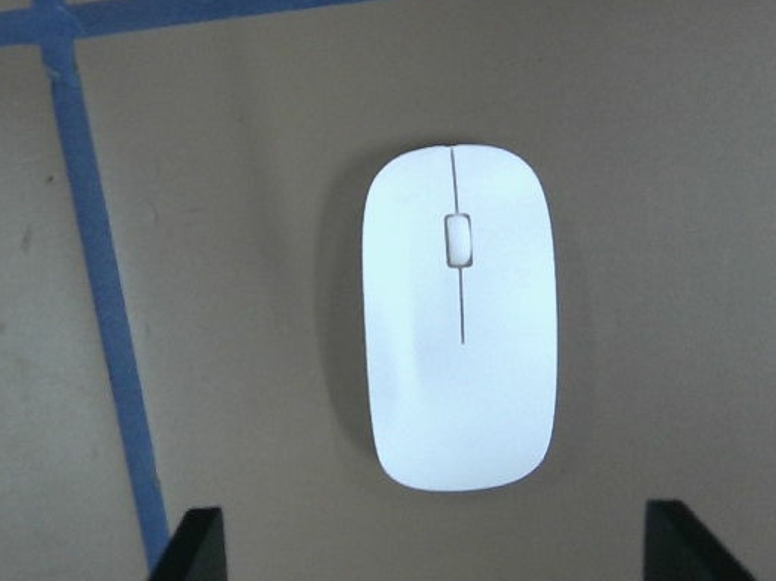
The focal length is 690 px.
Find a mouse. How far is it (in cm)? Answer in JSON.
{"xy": [460, 296], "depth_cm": 20.2}
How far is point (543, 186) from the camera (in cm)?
21.7
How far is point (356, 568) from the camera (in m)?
0.247
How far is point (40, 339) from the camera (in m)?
0.228
